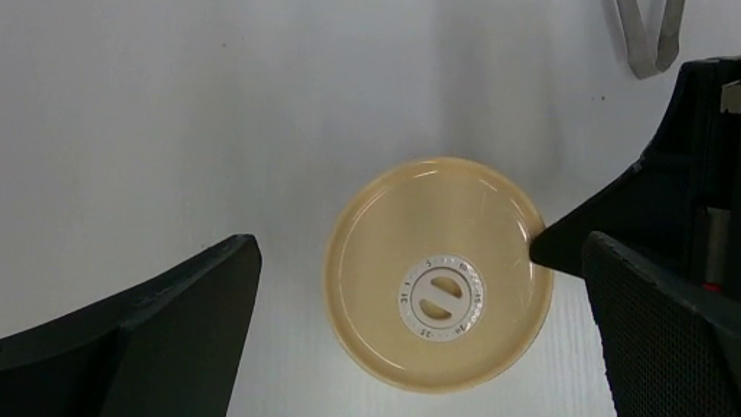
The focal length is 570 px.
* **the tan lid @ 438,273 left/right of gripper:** right
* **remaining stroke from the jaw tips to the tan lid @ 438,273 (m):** 0.06
